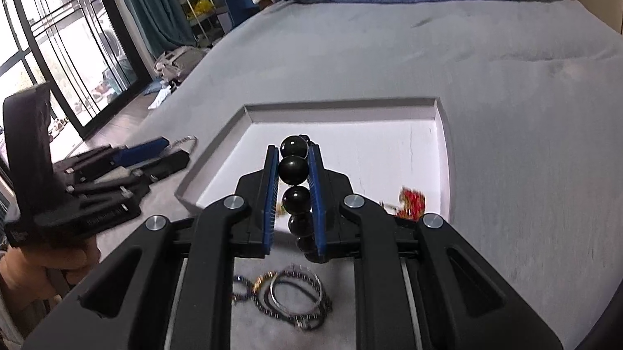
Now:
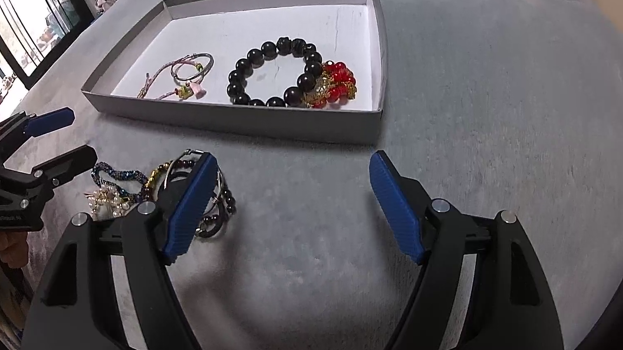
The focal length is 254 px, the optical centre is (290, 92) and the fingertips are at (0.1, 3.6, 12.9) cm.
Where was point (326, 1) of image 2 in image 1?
[400, 117]
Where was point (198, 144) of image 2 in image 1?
[297, 258]
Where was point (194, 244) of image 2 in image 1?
[297, 333]
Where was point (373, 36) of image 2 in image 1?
[442, 158]
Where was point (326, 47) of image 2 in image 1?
[403, 169]
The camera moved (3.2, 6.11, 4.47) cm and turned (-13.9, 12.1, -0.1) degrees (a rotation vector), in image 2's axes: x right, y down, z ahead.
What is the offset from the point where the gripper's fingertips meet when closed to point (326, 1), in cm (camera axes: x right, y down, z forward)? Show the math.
Match in image 1: (400, 117)
Lens distortion: too large to triangulate
Estimated depth: about 28.4 cm
Right of the camera: about 4.1 cm
Down from the camera: about -10.7 cm
Offset = (right, down, depth) - fingertips = (4.1, -10.7, 28.4) - (0.1, 3.6, 12.9) = (4.0, -14.3, 15.5) cm
Between the fingers? no
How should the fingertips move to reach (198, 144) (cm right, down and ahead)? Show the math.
Match in image 1: (297, 258)
Lens distortion: too large to triangulate
Estimated depth: about 18.3 cm
Right of the camera: about -7.1 cm
Down from the camera: about 4.0 cm
Offset = (right, down, depth) - fingertips = (-7.1, 4.0, 18.3) - (0.1, 3.6, 12.9) = (-7.2, 0.4, 5.4) cm
Between the fingers? no
